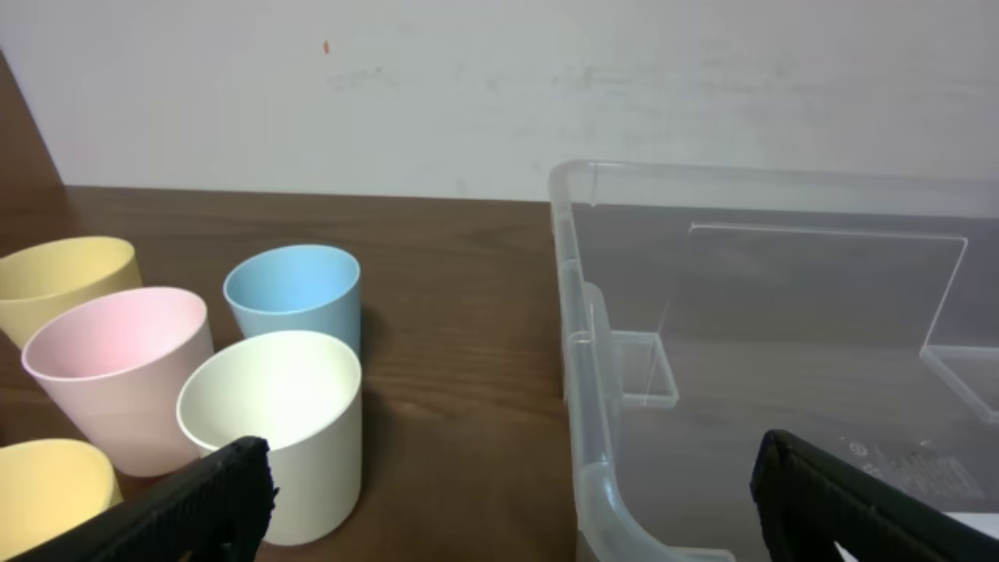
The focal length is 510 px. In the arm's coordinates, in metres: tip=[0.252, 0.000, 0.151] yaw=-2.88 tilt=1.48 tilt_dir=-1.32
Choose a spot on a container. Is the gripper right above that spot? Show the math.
Container: at (778, 295)
Spot straight below the gripper: below the image
Error right in the image ≈ 0.208 m
Error up in the image ≈ 0.246 m
Image right, in the arm's axes = (cos(yaw), sin(yaw)) = (cos(-2.88), sin(-2.88)) = (-0.966, -0.259)
Image up, in the arm's axes = (-sin(yaw), cos(yaw)) = (0.259, -0.966)
Move = error right * image right + error up * image up = 0.208 * (-0.966, -0.259) + 0.246 * (0.259, -0.966) = (-0.137, -0.292) m
Target = tip + move = (0.252, 0.000) + (-0.137, -0.292) = (0.115, -0.292) m
Length of the move = sqrt((-0.137)^2 + (-0.292)^2) = 0.323 m
Lined up (within 0.02 m)? 0.323 >= 0.02, so no
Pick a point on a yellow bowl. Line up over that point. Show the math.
Yellow bowl: at (56, 473)
Spot straight below the gripper: below the image
Error right in the image ≈ -0.172 m
Error up in the image ≈ 0.067 m
Image right, in the arm's axes = (cos(yaw), sin(yaw)) = (cos(-2.88), sin(-2.88)) = (-0.966, -0.259)
Image up, in the arm's axes = (-sin(yaw), cos(yaw)) = (0.259, -0.966)
Move = error right * image right + error up * image up = -0.172 * (-0.966, -0.259) + 0.067 * (0.259, -0.966) = (0.184, -0.020) m
Target = tip + move = (0.252, 0.000) + (0.184, -0.020) = (0.436, -0.020) m
Length of the move = sqrt(0.184^2 + (-0.020)^2) = 0.185 m
Lined up already (within 0.02 m)? 0.185 >= 0.02, so no
